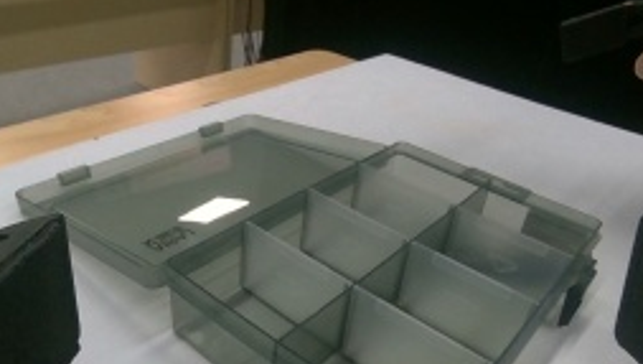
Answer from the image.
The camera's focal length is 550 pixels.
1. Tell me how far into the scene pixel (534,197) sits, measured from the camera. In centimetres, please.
32.5 cm
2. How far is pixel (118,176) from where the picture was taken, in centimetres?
35.8 cm
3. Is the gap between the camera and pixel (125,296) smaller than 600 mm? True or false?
true
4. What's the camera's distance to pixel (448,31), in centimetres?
118.4 cm
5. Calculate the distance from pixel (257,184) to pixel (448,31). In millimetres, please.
920 mm
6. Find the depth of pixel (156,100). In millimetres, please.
542 mm
